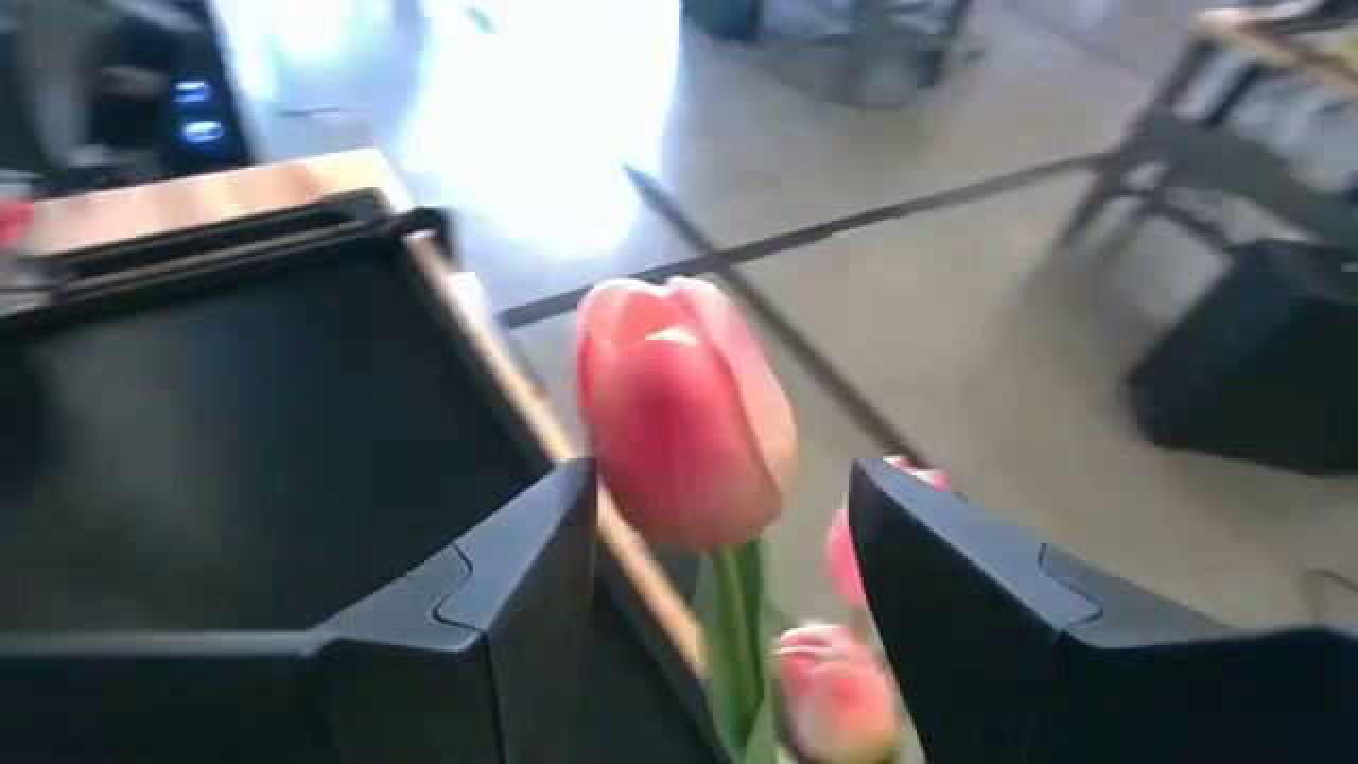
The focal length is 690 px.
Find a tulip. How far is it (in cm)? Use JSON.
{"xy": [686, 412], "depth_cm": 10.1}
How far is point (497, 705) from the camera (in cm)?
6.1
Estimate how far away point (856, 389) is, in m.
1.885
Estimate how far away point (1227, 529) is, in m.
1.766
